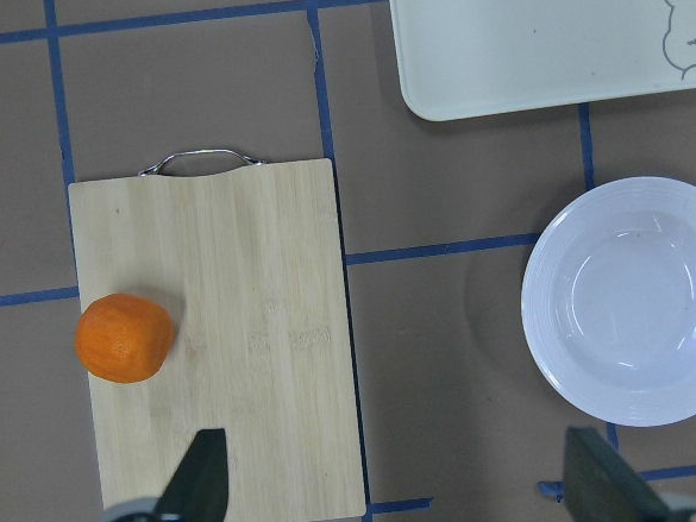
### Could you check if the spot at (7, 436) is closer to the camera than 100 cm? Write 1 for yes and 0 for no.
1

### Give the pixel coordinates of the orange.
(126, 338)

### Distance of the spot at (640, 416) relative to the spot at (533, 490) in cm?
12.0 cm.

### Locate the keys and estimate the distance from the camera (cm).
Not in the image.

